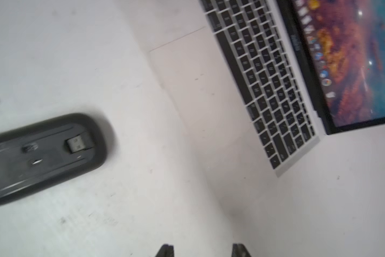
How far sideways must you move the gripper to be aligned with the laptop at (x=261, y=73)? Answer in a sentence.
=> I'd say 0.086 m right.
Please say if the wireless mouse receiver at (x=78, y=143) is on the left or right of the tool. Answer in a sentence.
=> That's left.
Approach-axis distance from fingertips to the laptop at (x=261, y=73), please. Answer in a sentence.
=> I'd say 0.216 m.
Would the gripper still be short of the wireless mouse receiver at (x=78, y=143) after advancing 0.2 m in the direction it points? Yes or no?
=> No
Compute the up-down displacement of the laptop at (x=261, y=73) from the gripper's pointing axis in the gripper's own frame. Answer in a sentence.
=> Offset is 0.064 m up.
